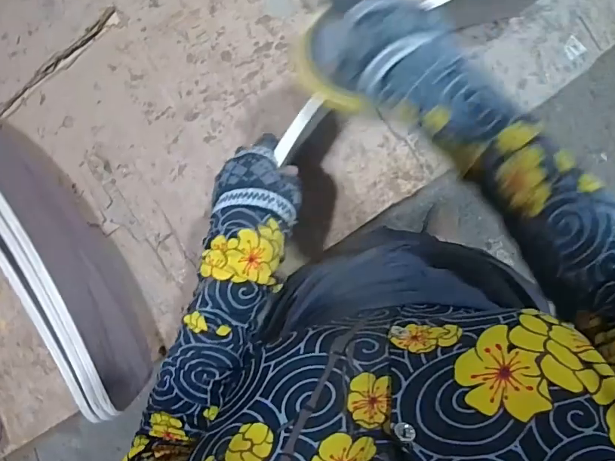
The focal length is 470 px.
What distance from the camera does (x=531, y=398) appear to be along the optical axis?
0.218 meters

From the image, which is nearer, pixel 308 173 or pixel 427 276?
pixel 427 276

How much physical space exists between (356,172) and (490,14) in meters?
0.321

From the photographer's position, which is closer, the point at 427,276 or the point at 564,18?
the point at 427,276

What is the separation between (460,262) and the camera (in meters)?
0.445

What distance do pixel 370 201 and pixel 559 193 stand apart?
1.177ft

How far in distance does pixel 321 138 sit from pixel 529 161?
14.32 inches

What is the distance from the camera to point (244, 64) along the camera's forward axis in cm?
61.8

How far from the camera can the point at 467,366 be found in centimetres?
25.6

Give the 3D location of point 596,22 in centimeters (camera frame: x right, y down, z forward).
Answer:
(48.7, -34.8, 61.9)

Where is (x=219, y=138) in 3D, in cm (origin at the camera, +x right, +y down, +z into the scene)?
(-12.3, -12.5, 62.7)

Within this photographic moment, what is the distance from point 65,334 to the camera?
465 mm

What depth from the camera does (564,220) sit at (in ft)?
0.957

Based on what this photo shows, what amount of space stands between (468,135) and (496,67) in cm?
38.7

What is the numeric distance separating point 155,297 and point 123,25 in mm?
404

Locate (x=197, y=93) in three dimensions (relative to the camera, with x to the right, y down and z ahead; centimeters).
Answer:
(-15.7, -18.8, 62.0)

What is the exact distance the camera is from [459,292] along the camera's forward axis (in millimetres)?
388

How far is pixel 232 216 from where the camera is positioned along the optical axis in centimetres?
41.7

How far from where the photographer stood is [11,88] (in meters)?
0.609

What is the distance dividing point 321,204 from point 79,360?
0.379 meters
